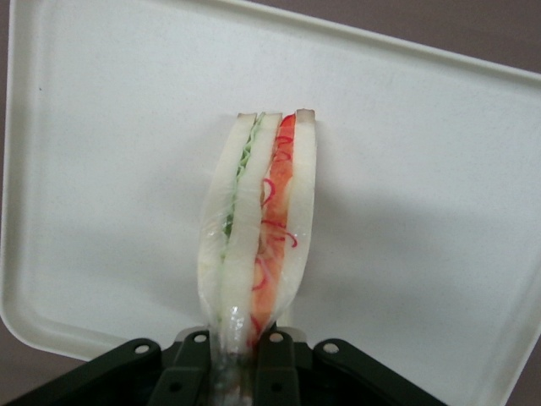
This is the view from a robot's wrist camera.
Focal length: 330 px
What depth would a depth sensor at the camera report for point (87, 52) in meters?
=> about 0.208 m
Okay, the sandwich at (263, 224) versus point (416, 121): which one's closer to the camera?
=> the sandwich at (263, 224)
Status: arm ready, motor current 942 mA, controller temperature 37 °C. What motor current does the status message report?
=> The motor current is reported as 942 mA.
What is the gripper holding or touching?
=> A wrapped sandwich
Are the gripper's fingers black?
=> Yes, the gripper's fingers are black.
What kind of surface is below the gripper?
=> There is a large, pale tray with a raised rim on a brownish surface.
